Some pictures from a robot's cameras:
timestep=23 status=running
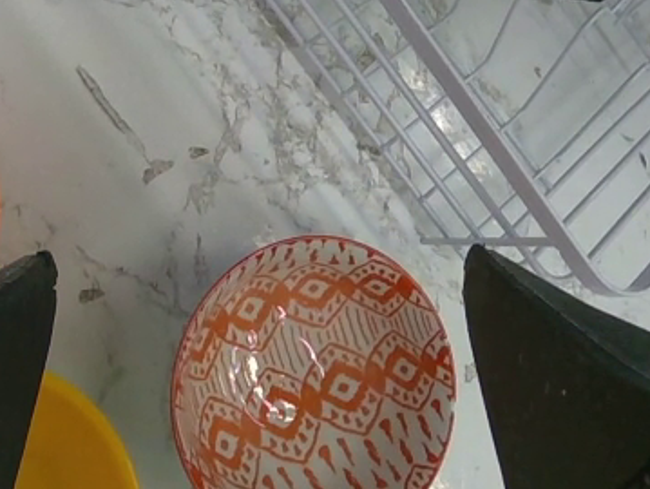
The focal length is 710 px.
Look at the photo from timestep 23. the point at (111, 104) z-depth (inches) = 12.1
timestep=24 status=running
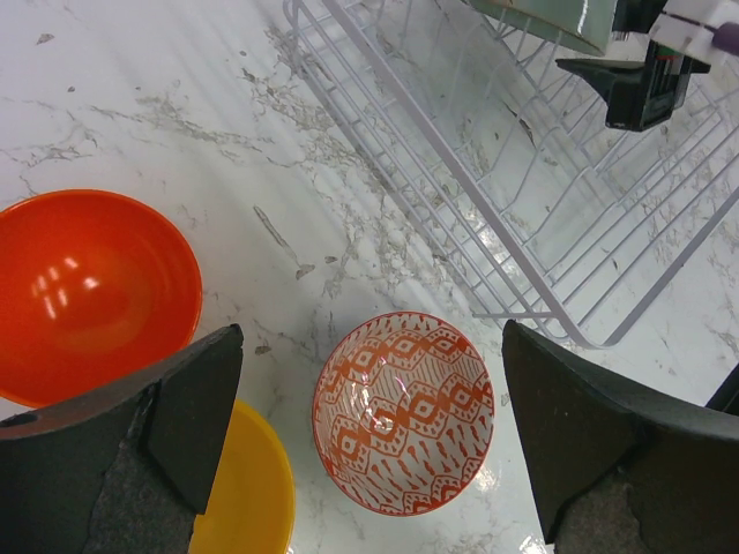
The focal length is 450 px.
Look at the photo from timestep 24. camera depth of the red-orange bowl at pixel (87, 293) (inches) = 10.0
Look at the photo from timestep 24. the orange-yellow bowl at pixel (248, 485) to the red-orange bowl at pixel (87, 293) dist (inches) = 5.5
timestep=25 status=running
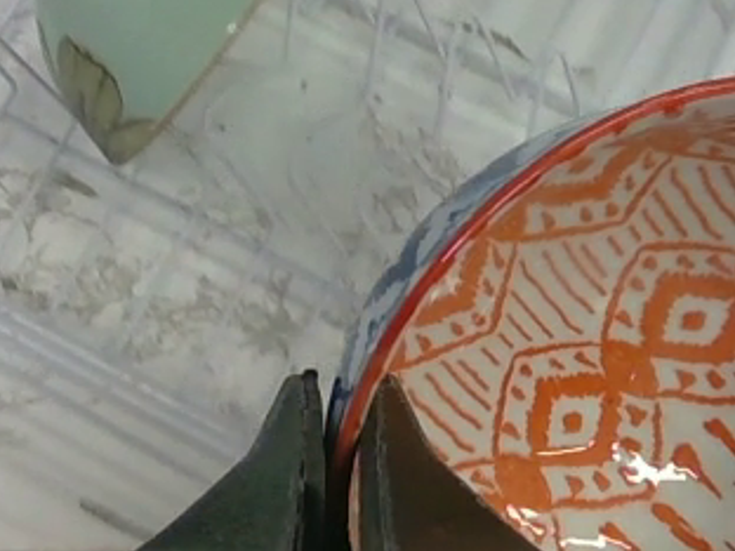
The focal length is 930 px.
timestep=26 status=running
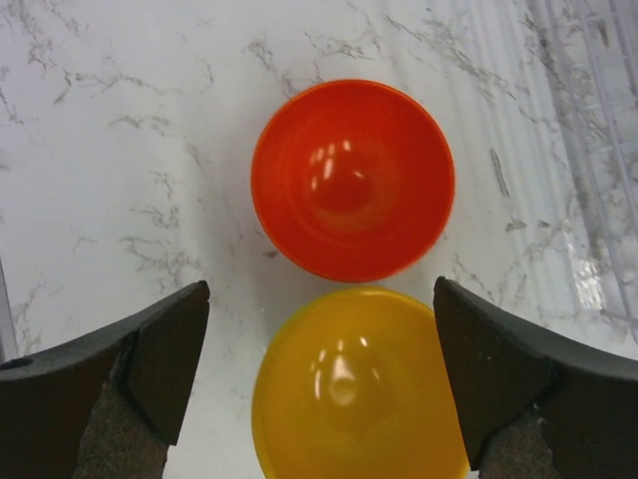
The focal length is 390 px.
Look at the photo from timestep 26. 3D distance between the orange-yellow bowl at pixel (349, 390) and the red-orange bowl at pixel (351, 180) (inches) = 4.9
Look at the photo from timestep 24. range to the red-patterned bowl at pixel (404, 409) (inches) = 12.4
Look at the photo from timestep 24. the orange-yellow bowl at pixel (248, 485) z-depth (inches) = 9.6
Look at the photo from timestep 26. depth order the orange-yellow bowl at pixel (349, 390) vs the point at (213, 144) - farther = point at (213, 144)
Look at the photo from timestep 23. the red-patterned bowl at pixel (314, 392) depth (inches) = 12.7
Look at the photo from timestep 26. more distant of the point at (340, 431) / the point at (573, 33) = point at (573, 33)
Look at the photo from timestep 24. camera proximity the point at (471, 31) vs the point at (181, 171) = point at (181, 171)
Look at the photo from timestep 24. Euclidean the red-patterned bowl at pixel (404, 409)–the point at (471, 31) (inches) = 13.3
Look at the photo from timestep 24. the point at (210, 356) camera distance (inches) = 4.8
